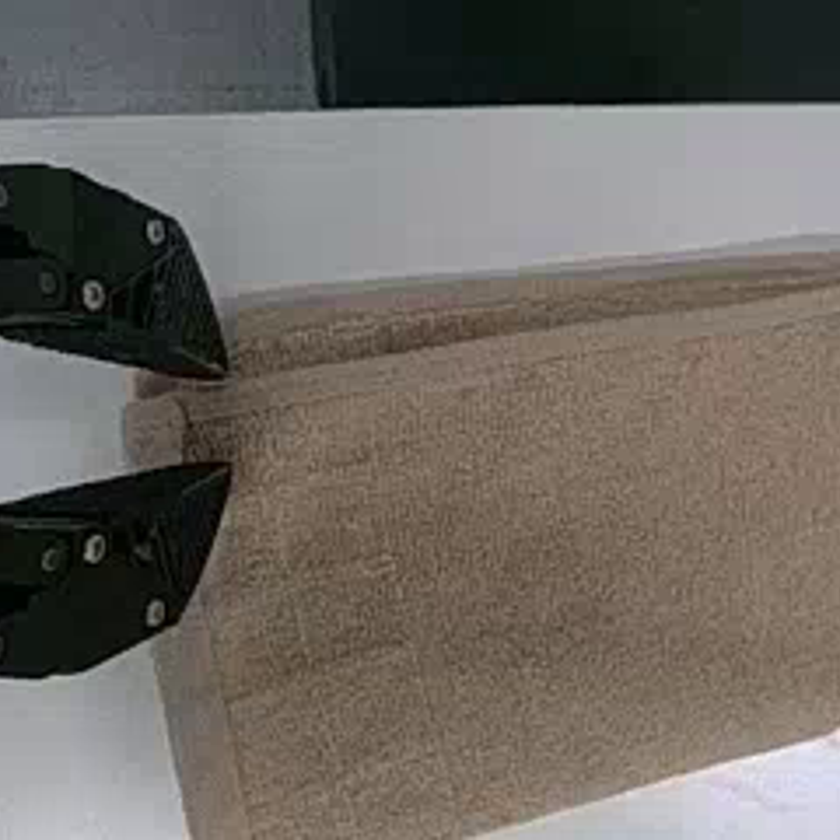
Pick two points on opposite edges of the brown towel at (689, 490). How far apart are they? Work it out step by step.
True size ≈ 16.8 cm
Opposite edges: (667, 272), (717, 760)
Apparent size = √((717 - 667)² + (760 - 272)²) = 491 px
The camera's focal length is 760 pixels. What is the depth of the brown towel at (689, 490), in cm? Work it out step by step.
Depth = focal length × true size / apparent size = 760 × 16.8 / 491 = 26.0 cm
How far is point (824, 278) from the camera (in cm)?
25.3
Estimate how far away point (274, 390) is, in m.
0.209
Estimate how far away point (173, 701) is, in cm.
21.3
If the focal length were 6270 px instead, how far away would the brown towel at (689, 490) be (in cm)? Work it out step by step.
Depth = focal length × true size / apparent size = 6270 × 16.8 / 491 = 214.5 cm
